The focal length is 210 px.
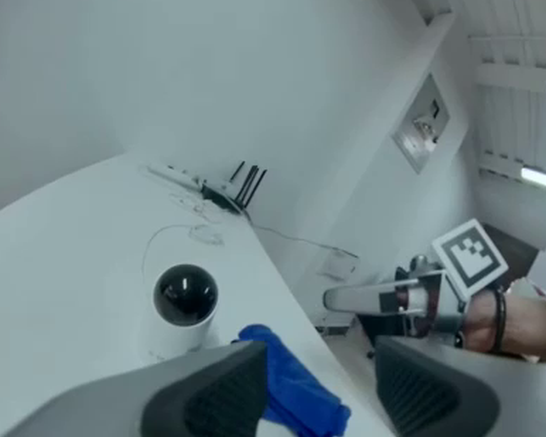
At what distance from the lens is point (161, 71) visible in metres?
0.809

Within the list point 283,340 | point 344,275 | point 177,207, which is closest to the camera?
point 283,340

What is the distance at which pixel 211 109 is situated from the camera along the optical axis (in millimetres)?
957

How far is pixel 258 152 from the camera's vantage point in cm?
111.2

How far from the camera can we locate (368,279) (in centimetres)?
157.1

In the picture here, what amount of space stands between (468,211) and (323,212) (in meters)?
2.878

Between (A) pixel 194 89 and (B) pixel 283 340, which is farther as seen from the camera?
(A) pixel 194 89

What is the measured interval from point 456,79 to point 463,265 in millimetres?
1896

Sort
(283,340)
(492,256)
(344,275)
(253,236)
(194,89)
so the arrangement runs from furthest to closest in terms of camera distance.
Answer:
(344,275) → (194,89) → (253,236) → (283,340) → (492,256)

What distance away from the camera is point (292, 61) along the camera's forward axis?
0.973 metres

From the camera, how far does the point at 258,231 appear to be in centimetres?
128.3

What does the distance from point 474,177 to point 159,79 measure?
350.8 centimetres

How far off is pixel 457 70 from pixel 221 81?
169.0 centimetres

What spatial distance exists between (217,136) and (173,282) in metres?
0.953

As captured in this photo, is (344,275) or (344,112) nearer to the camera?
(344,112)

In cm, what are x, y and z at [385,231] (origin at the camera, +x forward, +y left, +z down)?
(141.2, -81.8, 8.6)

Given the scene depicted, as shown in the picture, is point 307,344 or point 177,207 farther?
point 177,207

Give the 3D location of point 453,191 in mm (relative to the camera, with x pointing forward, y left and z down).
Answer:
(1988, -2122, -364)

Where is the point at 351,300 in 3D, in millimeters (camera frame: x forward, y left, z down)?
(180, -72, 77)

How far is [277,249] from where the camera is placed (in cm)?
137.9

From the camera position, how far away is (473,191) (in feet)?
7.476

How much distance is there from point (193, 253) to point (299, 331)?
27.1 cm

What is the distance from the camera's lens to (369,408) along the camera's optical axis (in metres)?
0.224
